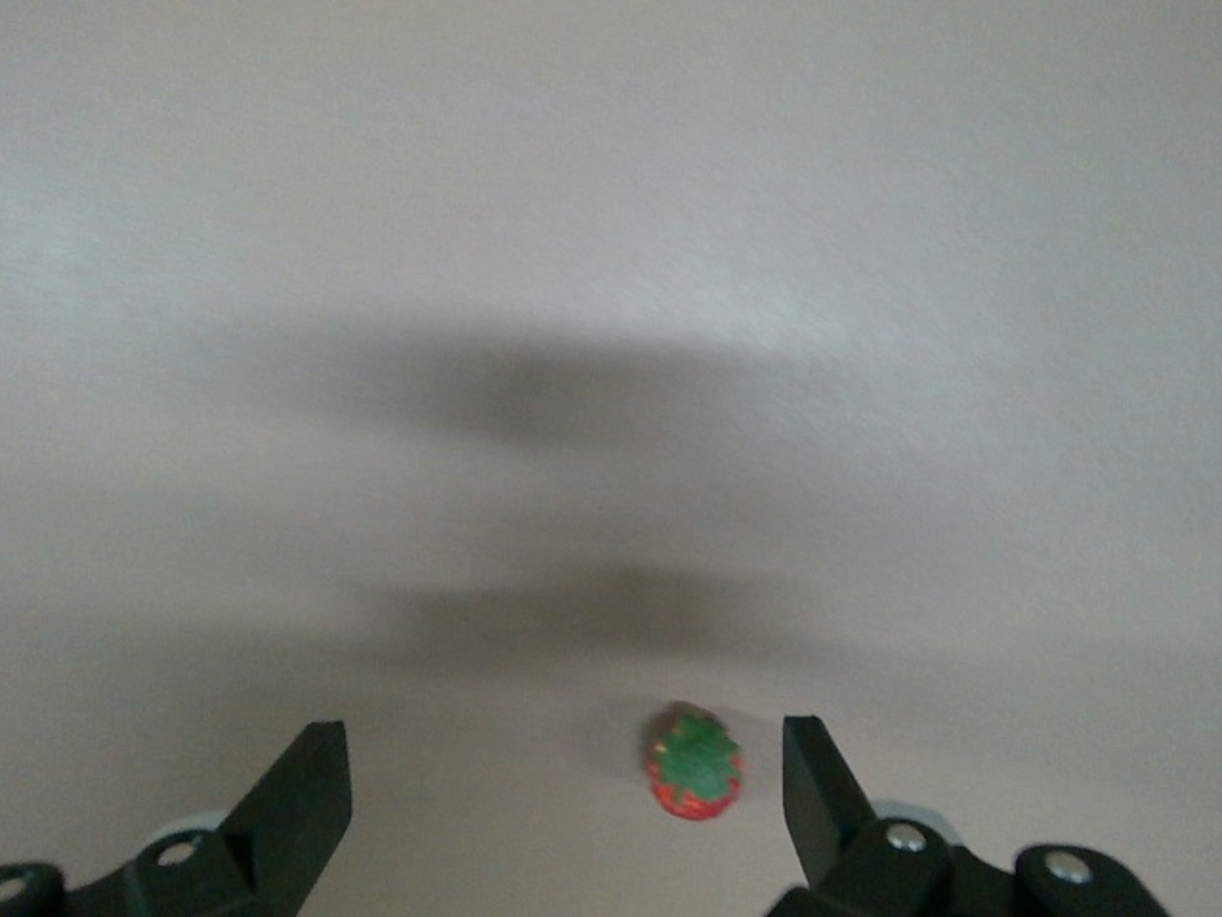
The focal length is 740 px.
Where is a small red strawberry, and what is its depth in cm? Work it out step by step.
Pixel: (694, 759)
Opposite edges: (663, 737), (729, 803)
Span in the image = √((729 − 663)² + (803 − 737)²) = 93 px
Physical span ≈ 3.0 cm
Distance from the camera = focal length × physical span / span in the image = 740 × 3.0 / 93 = 23.9 cm
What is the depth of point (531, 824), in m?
0.269
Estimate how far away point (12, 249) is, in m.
0.256
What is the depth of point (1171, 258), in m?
0.233
